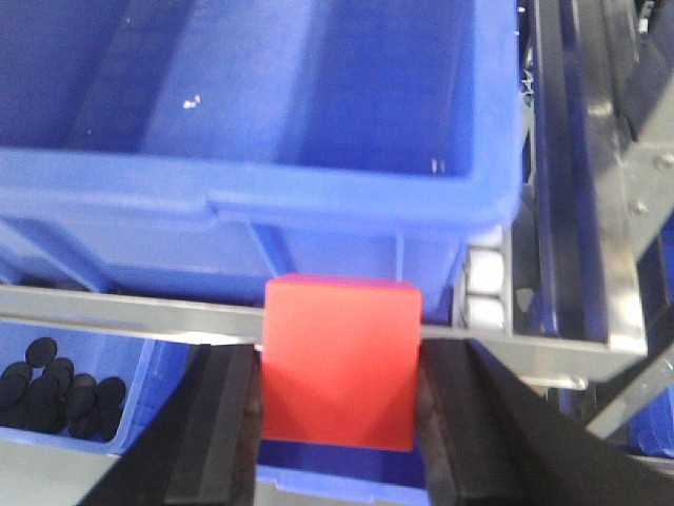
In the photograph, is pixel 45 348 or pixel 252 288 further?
pixel 45 348

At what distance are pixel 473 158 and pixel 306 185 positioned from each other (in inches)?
2.57

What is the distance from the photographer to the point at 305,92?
0.444m

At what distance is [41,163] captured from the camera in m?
0.215

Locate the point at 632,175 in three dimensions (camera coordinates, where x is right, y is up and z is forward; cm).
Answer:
(21.1, 4.1, 37.2)

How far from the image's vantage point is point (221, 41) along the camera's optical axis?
0.483m

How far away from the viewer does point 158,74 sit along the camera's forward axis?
470 mm

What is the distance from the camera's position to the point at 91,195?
207 mm

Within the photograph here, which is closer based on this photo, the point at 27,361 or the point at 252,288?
the point at 252,288

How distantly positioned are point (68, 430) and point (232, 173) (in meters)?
0.818

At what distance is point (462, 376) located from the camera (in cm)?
9.8

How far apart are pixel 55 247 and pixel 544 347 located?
0.956 feet

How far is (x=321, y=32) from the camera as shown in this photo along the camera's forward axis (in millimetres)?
478

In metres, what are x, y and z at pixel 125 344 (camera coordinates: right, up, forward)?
(-0.351, -0.185, 0.872)

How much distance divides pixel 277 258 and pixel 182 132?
21.1cm

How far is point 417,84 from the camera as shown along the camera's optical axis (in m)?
0.437

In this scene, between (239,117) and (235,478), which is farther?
(239,117)

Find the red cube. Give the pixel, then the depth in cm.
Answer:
[340,359], 11.0 cm
